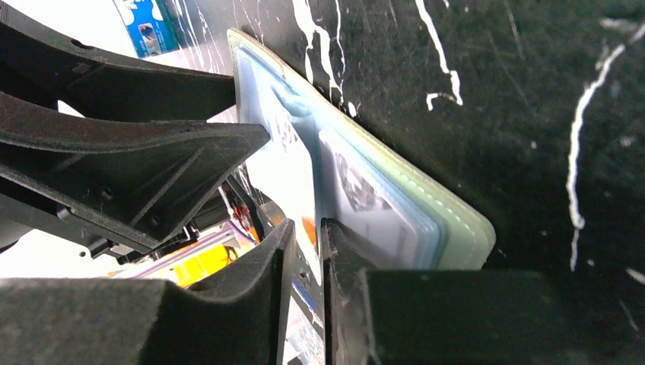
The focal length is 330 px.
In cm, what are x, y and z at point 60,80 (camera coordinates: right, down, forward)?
(-12.5, -5.0, 15.5)

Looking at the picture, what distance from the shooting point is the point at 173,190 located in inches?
6.51

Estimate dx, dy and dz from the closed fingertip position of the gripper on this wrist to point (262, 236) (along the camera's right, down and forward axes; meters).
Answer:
(-0.066, 0.045, 0.258)

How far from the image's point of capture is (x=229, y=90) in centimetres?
19.6

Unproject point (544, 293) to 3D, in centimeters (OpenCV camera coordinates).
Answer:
(2.2, 1.1, 3.3)

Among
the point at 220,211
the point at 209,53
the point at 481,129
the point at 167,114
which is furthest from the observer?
the point at 220,211

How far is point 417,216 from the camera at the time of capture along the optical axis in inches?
3.41

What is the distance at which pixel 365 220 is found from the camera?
0.370 feet

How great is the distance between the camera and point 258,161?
212 mm

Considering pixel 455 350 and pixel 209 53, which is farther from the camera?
pixel 209 53

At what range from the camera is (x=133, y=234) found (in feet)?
0.50

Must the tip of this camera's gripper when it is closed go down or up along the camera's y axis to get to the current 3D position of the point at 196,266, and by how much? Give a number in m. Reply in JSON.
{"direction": "down", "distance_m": 0.205}

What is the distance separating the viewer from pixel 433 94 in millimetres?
75

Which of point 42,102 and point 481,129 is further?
point 42,102

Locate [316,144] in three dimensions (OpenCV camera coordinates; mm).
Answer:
(-2, -16, 128)

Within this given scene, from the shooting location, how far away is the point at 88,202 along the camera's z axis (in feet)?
0.43

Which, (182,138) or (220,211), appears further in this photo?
(220,211)

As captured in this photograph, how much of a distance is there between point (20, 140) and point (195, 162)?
0.07 metres

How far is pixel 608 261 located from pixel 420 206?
40mm

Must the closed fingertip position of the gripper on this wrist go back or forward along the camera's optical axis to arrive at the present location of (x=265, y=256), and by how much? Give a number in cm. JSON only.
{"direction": "back", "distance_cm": 5.4}

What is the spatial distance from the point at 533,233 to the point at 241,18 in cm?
15.4

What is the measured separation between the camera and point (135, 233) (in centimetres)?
15.1

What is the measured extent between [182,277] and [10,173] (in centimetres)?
88.9

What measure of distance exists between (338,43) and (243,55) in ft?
0.26

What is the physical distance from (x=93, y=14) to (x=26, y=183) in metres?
0.57

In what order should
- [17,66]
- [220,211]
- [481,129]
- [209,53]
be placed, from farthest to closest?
1. [220,211]
2. [209,53]
3. [17,66]
4. [481,129]

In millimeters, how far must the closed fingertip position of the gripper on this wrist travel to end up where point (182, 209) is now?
69
